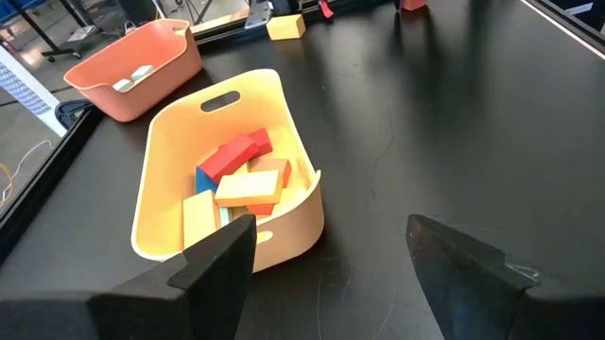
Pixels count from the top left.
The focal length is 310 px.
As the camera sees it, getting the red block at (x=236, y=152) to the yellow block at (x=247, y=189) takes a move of 0.8 in right, 1.5 in down and 1.7 in back.
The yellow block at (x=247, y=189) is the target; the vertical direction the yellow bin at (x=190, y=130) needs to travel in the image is down.
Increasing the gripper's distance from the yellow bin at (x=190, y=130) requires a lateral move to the right.
